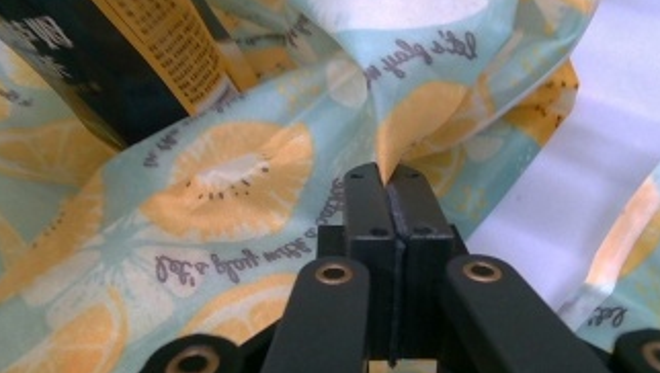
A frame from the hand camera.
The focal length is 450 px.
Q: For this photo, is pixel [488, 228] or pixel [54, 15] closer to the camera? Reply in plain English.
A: Going with pixel [54, 15].
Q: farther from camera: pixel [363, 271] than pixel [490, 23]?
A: No.
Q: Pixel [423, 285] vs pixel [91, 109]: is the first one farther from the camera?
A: No.
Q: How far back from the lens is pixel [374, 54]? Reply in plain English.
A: Looks like 9.4 cm.
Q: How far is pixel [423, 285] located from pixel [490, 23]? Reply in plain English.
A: They're about 5.9 cm apart.
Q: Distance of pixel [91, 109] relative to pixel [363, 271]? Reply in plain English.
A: Roughly 10.3 cm in a straight line.
